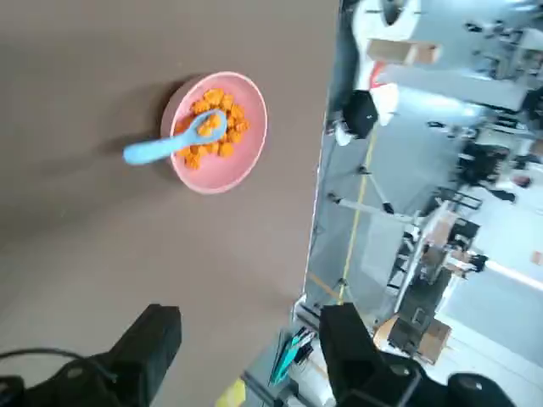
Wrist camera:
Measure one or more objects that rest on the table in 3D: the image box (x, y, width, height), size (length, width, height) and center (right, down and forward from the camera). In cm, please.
pink bowl: [160, 72, 107, 122]; [13.3, 12.7, 5.7]; [-7.1, -8.8, 38.0] cm

